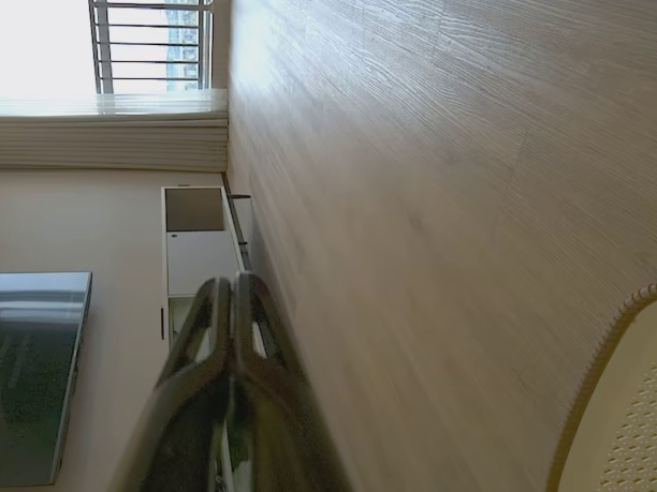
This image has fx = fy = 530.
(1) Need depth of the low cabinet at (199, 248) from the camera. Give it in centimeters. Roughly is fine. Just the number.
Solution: 224
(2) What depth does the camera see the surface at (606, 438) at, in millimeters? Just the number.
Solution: 466
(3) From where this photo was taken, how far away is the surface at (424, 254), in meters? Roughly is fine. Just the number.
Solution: 1.07
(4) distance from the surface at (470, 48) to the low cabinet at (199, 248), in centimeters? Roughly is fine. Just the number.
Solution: 160
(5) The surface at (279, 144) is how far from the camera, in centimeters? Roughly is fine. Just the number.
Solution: 219
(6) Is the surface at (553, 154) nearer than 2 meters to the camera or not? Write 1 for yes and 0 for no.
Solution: 1
